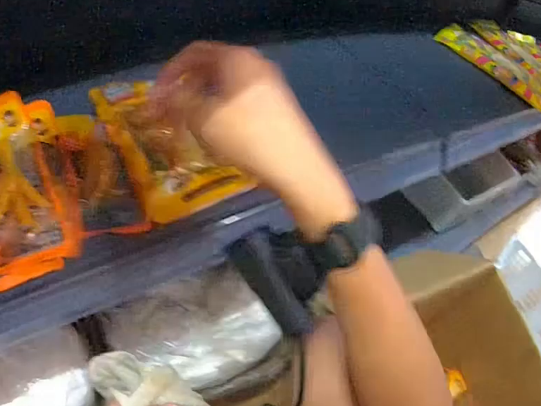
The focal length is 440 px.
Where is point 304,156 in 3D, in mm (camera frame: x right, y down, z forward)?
(20, -27, 253)

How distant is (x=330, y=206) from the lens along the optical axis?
0.827 feet

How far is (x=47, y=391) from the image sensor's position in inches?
16.27

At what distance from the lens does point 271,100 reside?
256mm

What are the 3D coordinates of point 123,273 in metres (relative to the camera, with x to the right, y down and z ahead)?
(-0.129, 0.061, 0.362)

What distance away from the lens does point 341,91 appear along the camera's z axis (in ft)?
1.98

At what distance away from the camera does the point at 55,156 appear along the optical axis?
1.255ft

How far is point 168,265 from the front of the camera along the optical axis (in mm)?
381

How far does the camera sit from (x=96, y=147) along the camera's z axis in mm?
391

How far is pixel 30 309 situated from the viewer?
1.093 ft

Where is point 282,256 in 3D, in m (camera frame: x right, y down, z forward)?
(0.007, 0.031, 0.256)

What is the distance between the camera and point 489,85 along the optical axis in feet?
2.36
